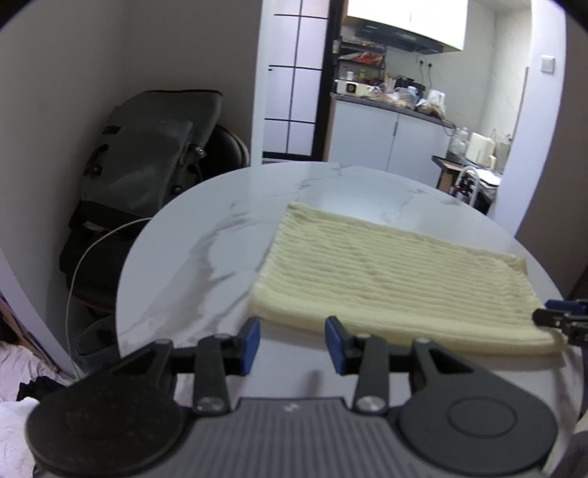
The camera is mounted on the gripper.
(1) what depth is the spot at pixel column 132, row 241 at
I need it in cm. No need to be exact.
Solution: Roughly 56 cm.
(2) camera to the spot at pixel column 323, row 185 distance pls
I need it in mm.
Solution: 409 mm.
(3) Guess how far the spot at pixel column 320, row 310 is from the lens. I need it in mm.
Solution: Maybe 191 mm.
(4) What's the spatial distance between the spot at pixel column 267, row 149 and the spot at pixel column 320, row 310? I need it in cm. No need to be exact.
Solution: approx 257 cm
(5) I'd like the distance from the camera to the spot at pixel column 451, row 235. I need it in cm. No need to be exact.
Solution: The camera is 33 cm from the spot at pixel column 451, row 235.
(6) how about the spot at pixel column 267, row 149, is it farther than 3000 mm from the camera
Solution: no
